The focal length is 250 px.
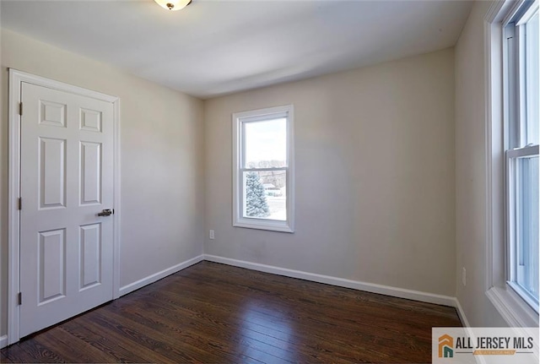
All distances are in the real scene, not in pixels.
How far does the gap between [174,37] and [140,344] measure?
2574 mm

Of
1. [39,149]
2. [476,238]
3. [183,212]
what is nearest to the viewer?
[476,238]

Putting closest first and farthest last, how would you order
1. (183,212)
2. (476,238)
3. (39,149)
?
(476,238) < (39,149) < (183,212)

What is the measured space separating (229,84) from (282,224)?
2.01 m

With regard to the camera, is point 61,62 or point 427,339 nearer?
point 427,339

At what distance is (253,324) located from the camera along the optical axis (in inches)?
86.4

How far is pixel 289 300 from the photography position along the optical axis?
8.64ft

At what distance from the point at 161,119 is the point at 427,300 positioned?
373 cm

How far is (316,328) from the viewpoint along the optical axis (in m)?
2.14

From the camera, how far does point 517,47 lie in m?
1.37

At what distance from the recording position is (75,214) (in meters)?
2.38

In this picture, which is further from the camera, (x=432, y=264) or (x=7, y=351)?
(x=432, y=264)

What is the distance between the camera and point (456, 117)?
2320mm

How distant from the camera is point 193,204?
378 cm

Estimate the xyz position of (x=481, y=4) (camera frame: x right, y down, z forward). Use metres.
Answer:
(1.38, -1.16, 1.62)

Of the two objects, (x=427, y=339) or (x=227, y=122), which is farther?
(x=227, y=122)

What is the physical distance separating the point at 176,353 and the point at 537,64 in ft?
9.22

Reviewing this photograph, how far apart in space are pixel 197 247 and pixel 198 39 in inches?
113

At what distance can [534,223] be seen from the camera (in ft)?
4.14

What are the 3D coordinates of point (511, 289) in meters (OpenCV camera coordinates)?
(1.34, 0.59, 1.37)

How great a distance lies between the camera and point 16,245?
78.7 inches

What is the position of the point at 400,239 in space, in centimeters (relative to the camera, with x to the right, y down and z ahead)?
(139, 61, 263)

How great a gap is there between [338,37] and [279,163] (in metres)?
1.65
